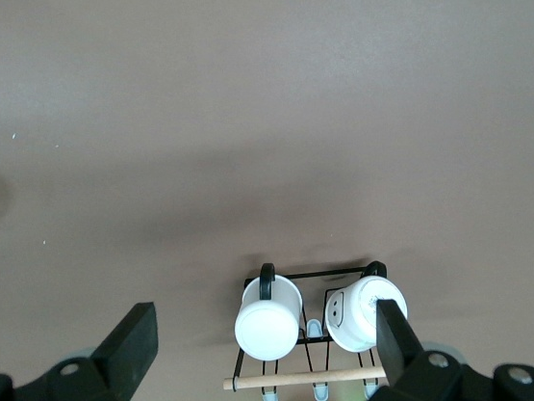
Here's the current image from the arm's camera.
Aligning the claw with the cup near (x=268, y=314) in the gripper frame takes 2 cm to the left and 16 cm down.
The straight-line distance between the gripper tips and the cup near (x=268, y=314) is 35 cm.
